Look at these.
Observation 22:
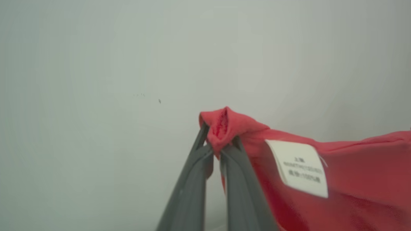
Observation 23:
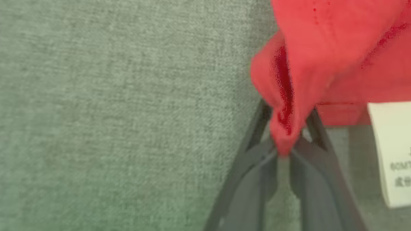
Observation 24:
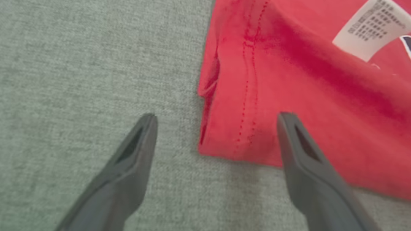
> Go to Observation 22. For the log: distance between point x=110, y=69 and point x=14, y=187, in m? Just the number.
0.276
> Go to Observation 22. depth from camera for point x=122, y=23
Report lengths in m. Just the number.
0.333
